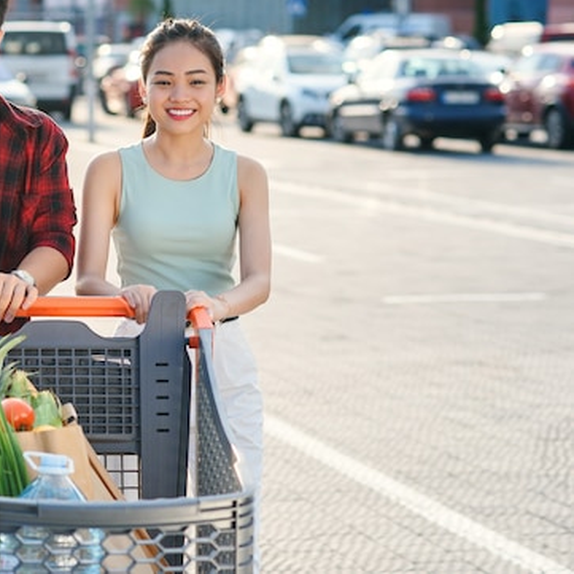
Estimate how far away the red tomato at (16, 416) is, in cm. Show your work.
Endpoints: (16, 397), (16, 432)
Actual span ≈ 5.8 cm
Apparent span = 432 − 397 = 35 px
Focal length ≈ 1930 px
Depth = focal length × actual span / apparent span = 1930 × 5.8 / 35 = 319.8 cm
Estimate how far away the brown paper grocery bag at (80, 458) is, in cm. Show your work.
Endpoints: (30, 431), (122, 499)
Actual span ≈ 19.9 cm
Apparent span = √((122 − 30)² + (499 − 431)²) = 114 px
Depth = focal length × actual span / apparent span = 1930 × 19.9 / 114 = 336.9 cm
